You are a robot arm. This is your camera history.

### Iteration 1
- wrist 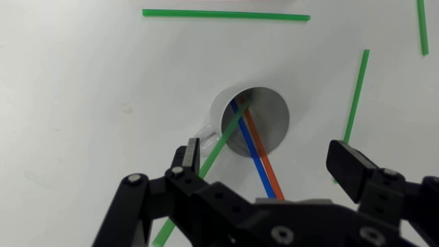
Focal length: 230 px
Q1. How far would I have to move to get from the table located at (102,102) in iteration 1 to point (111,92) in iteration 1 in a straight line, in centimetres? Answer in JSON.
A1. {"result_cm": 1.9}


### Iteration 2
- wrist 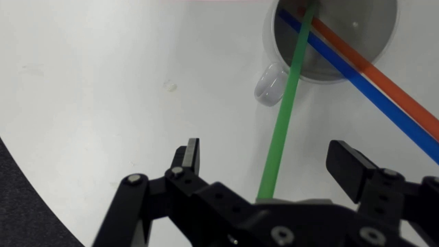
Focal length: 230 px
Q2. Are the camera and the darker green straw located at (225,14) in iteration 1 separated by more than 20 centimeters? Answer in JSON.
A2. {"result": true}

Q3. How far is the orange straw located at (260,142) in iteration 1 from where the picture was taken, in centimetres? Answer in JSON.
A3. {"result_cm": 30.0}

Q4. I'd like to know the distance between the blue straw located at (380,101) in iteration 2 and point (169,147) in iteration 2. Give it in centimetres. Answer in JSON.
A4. {"result_cm": 23.0}

